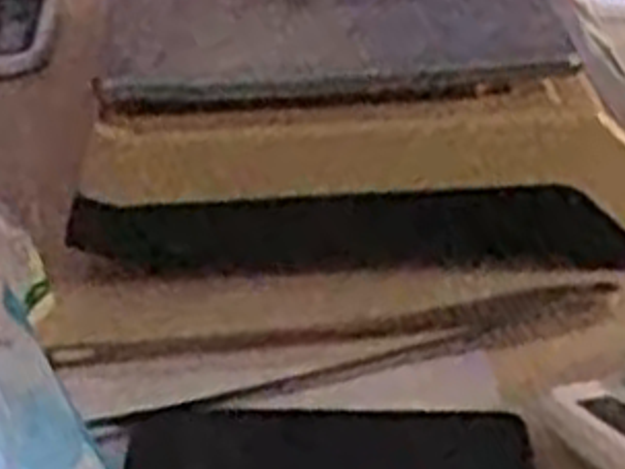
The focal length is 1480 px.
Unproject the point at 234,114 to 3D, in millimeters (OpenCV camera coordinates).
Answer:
(-39, -59, 726)

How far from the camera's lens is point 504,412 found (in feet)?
2.101

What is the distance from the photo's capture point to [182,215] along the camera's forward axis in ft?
2.420

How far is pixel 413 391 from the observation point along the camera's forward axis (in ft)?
2.188

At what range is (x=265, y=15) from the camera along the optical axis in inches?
30.50

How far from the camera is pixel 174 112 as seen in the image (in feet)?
2.371

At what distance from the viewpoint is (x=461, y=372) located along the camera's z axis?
26.61 inches

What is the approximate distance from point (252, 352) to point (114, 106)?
136mm

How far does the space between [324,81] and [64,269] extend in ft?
0.520

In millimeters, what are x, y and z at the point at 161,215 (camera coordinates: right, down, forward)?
(-75, -9, 735)

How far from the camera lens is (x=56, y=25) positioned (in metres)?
1.116

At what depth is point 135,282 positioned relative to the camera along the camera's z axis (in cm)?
73.5

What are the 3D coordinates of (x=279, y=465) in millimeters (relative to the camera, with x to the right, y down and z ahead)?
(-14, 95, 611)

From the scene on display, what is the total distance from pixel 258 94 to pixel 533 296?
0.546 ft

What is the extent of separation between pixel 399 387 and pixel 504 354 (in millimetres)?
56

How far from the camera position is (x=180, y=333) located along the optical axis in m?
0.716

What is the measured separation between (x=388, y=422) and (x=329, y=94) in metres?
0.176
